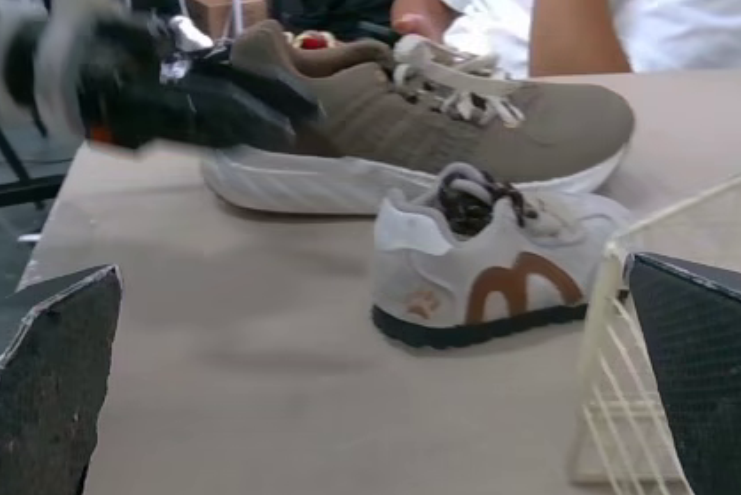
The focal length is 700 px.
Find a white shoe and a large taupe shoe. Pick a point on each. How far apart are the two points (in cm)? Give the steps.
White shoe: pixel (481, 259), depth: about 29.6 cm
Large taupe shoe: pixel (413, 109), depth: about 41.0 cm
Difference across the image: about 8.2 cm
Depth difference = 41.0 - 29.6 = 11.4 cm
Total distance = sqrt(difference across the image^2 + depth difference^2) = sqrt(8.2^2 + 11.4^2) = 14.0 cm
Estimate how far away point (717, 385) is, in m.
0.079
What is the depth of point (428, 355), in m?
0.317
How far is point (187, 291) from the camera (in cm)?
36.2
